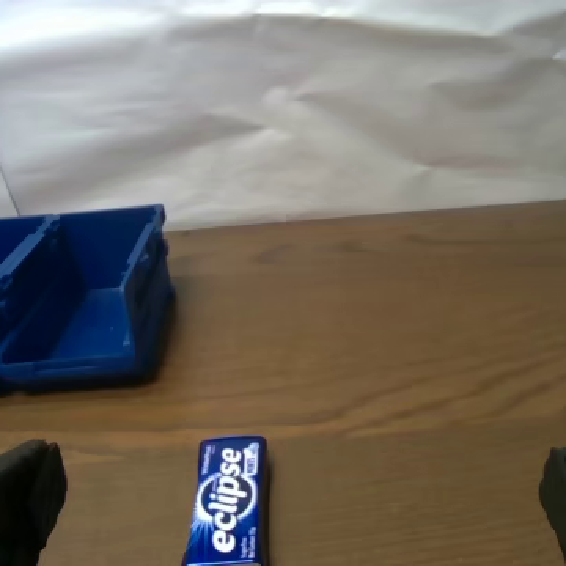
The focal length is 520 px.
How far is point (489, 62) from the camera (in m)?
0.546
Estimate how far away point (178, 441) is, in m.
0.329
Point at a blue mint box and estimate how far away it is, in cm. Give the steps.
Position in the image: (233, 486)
Endpoints: (195, 500), (266, 501)
Size in the image = √((266 - 195)² + (501 - 500)²) = 71 px
Real size ≈ 3.5 cm
Depth = focal length · real size / size in the image = 520 · 3.5 / 71 = 25.6 cm
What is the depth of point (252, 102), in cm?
54.5
